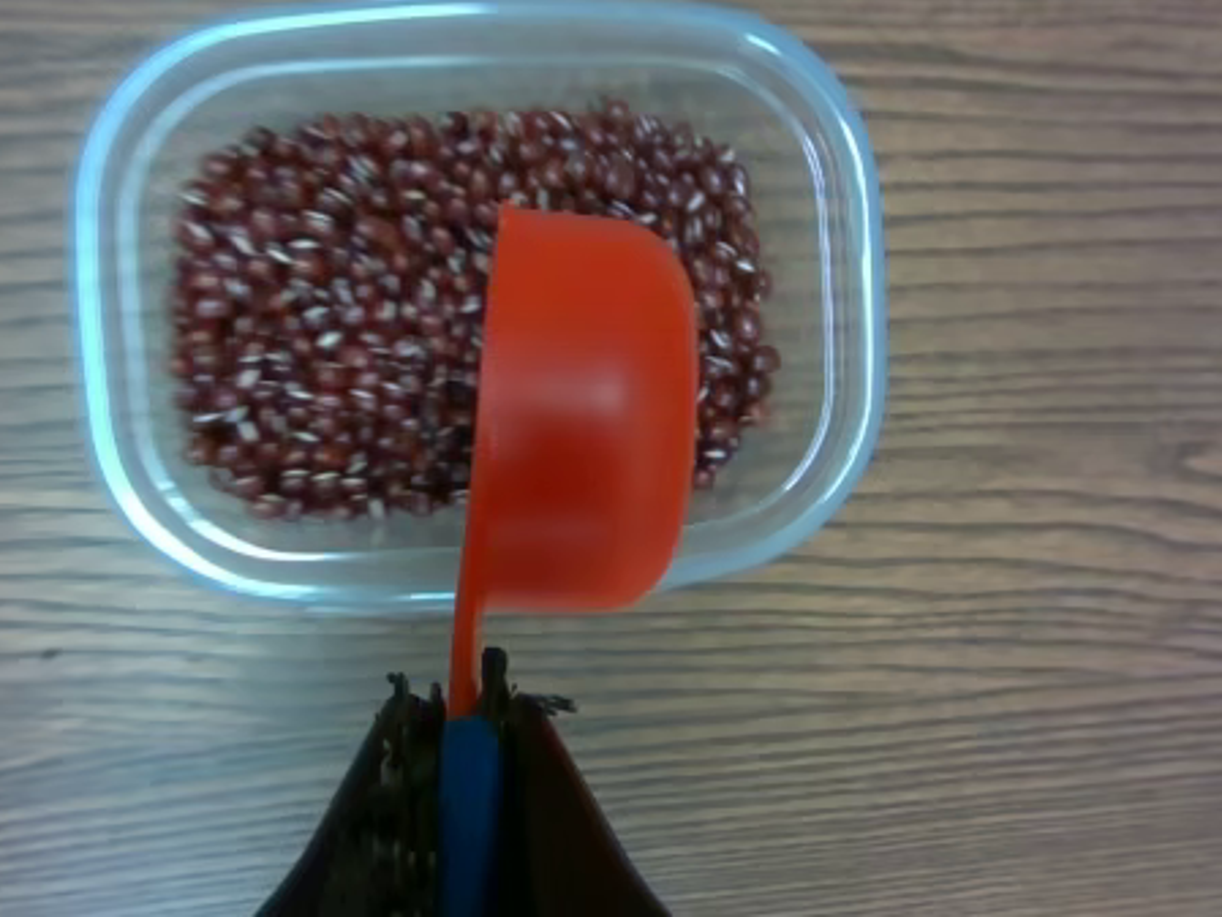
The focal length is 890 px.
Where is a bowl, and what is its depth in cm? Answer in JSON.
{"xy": [434, 50], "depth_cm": 17.1}
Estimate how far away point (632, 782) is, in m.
0.254
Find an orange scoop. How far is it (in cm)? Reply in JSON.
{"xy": [586, 425], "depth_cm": 10.4}
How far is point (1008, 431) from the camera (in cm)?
26.1
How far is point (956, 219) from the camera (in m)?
0.257
